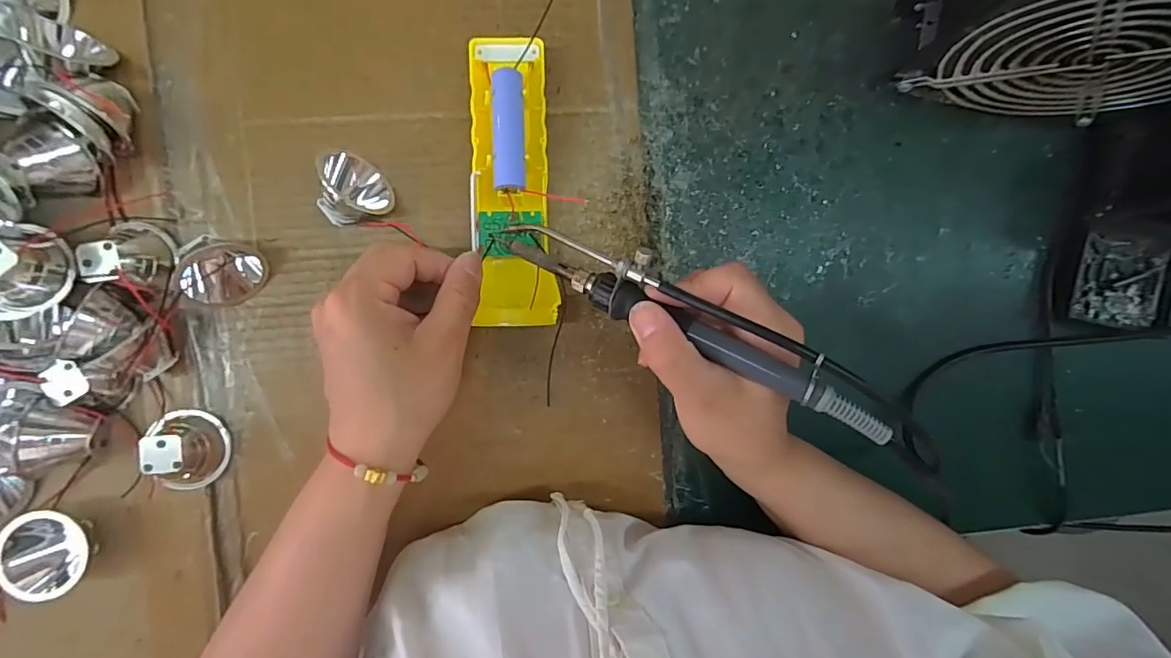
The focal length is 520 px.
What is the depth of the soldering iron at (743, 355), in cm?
24.4
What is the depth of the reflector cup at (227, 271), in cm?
28.5
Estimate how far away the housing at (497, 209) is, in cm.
29.4
